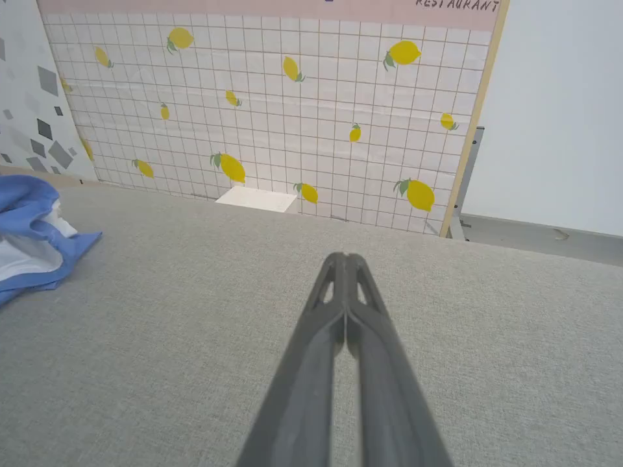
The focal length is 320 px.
Measured in 3D, the distance from the point at (599, 89) to the point at (459, 342) is 0.954 meters.
Between the point at (538, 202) and the point at (533, 292), the one more in the foreground is the point at (533, 292).
The range from the camera to the point at (459, 342) is 0.274 meters.
The point at (507, 58) is at a depth of 0.819 meters.
